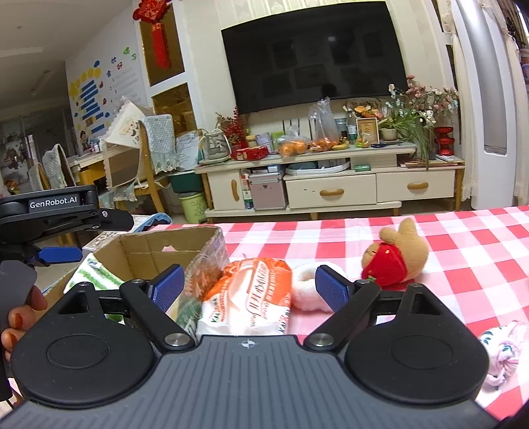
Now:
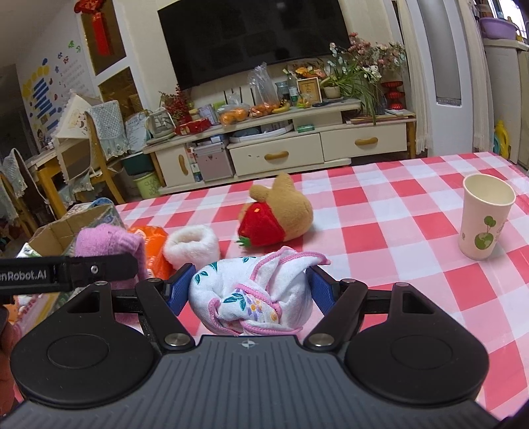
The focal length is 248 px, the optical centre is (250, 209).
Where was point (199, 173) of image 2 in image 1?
[250, 201]
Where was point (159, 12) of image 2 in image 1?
[222, 31]
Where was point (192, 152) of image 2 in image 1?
[246, 179]
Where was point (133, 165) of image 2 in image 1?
[181, 182]
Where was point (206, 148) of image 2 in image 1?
[262, 177]
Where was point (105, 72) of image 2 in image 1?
[160, 85]
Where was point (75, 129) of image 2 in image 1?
[126, 137]
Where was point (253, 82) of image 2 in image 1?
[314, 115]
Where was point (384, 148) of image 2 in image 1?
[433, 193]
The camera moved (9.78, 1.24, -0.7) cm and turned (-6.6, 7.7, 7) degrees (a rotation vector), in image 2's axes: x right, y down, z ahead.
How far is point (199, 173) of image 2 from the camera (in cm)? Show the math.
In image 1: (250, 201)
Lens distortion: small
Corrected for the turn = (250, 201) rotated by (6.6, -7.7, -7) degrees = (214, 174)
Parallax in x = 214 - 199 = 15 px
Pixels from centre = 214 - 250 = -36 px
Depth = (focal length * move right - pixels from centre * move ahead) / parallax = (248 * 9.78 - (-36) * (-0.7)) / 15 = (2425.44 - 25.2) / 15 = 2400.24 / 15 = 160.0 cm
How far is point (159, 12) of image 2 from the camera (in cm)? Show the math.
In image 1: (222, 31)
Lens distortion: too large to triangulate
Depth by eye ≈ 125.6 cm
